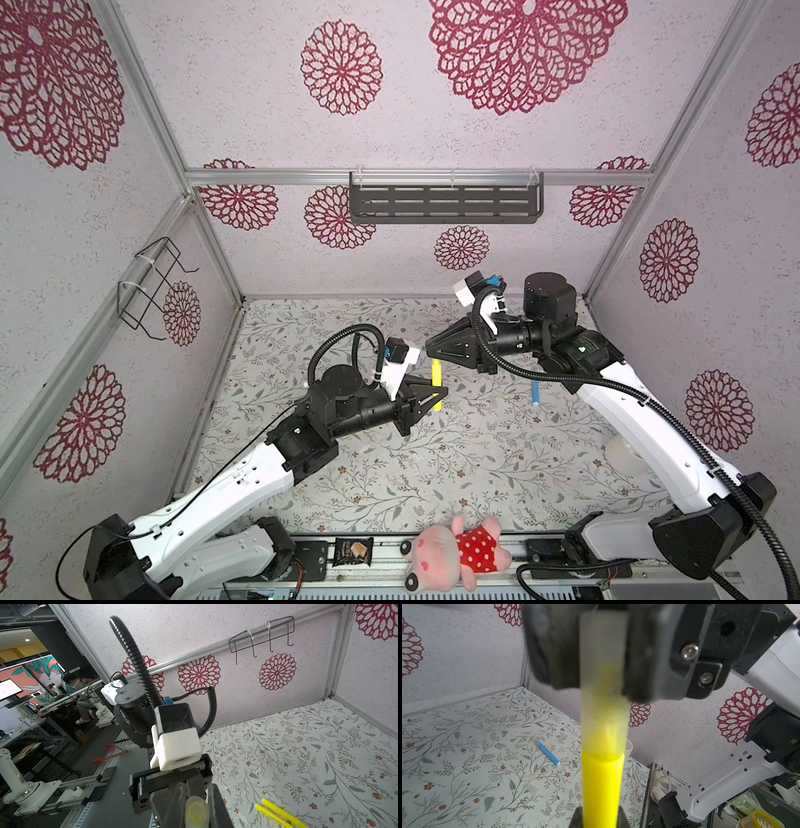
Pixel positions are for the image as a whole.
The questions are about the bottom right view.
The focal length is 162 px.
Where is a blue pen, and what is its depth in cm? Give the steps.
Location: (548, 752)
Edge pixels: (534, 740), (559, 764)
Size in pixels = √((559 - 534)² + (764 - 740)²) = 35 px
True size ≈ 11.9 cm
Depth = focal length × true size / size in pixels = 162 × 11.9 / 35 = 55.1 cm
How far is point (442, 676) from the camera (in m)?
0.515
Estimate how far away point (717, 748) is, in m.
0.621
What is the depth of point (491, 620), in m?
0.566
